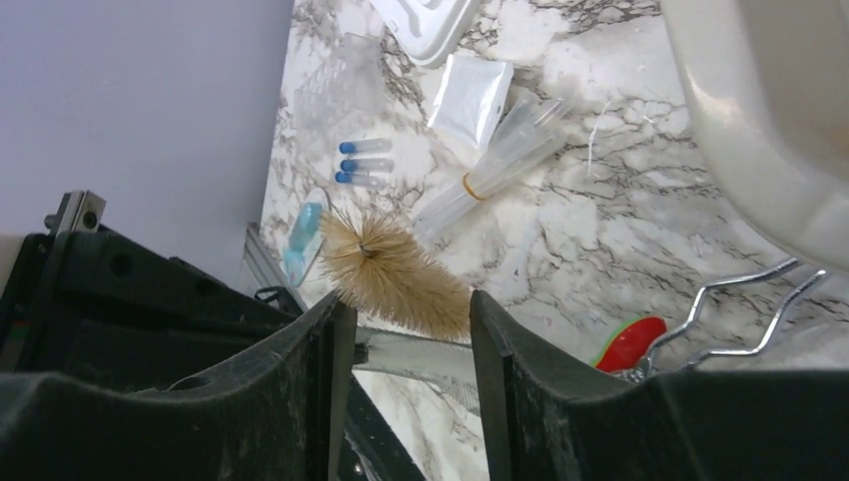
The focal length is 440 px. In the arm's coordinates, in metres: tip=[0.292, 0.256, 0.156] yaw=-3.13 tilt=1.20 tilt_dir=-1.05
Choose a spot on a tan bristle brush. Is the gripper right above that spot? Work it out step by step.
Tan bristle brush: at (396, 285)
Spot straight below the gripper: (622, 288)
Offset right in the image ≈ -0.010 m
Offset up in the image ≈ 0.004 m
Image right, in the arm's axes = (cos(yaw), sin(yaw)) = (cos(-3.13), sin(-3.13)) = (-1.000, -0.012)
Image up, in the arm's axes = (-sin(yaw), cos(yaw)) = (0.012, -1.000)
Move = offset right × image right + offset up × image up = -0.010 × (-1.000, -0.012) + 0.004 × (0.012, -1.000) = (0.010, -0.004) m
New position = tip + move = (0.292, 0.256) + (0.010, -0.004) = (0.302, 0.252) m
Distance to move = √(0.010² + (-0.004)²) = 0.011 m
Lined up (within 0.02 m)? 0.011 < 0.02, so yes
